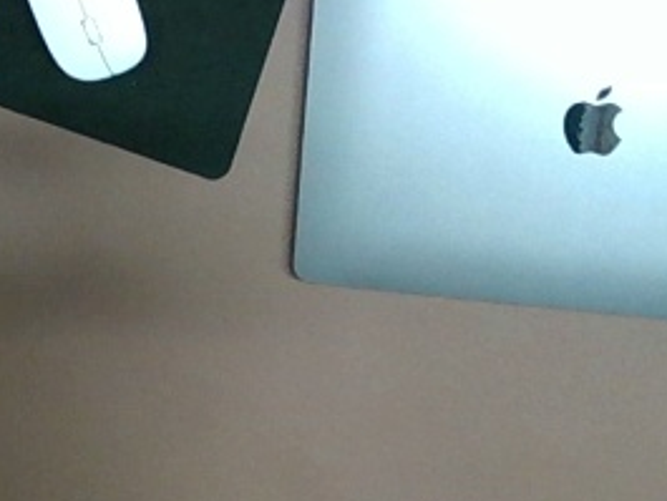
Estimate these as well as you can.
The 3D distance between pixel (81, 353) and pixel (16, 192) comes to 11 cm.
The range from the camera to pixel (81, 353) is 59 cm.
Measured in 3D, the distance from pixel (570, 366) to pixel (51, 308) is 30 cm.
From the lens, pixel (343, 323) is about 58 cm away.
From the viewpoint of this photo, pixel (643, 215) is 55 cm away.
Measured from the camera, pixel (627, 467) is 59 cm away.
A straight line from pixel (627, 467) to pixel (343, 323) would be 18 cm long.
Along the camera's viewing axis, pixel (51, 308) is 58 cm out.
